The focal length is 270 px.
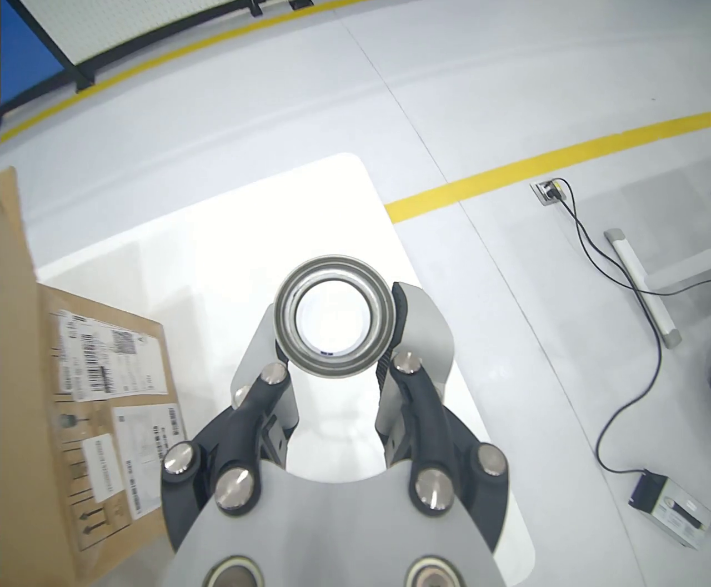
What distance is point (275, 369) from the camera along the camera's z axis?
0.288 feet

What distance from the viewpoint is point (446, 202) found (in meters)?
1.07

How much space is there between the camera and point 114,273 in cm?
37.9

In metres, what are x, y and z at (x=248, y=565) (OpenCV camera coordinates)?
(-0.019, 0.050, 0.047)

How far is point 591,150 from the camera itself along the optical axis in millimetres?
1117

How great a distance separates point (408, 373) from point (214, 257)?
14.48 inches

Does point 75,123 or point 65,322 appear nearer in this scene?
point 65,322

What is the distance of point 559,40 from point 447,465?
2390 mm

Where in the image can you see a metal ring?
(287, 315)

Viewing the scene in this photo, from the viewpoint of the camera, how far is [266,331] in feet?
0.34

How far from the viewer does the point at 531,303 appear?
36.11 inches

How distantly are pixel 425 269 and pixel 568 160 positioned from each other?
2.821ft

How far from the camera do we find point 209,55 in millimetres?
1492

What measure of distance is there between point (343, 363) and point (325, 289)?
2.5cm

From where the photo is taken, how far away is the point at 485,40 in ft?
4.61

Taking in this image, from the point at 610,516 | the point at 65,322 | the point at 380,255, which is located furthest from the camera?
the point at 610,516

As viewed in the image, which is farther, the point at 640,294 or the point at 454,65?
the point at 454,65

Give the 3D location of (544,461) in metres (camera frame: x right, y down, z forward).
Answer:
(0.588, 0.502, 0.775)
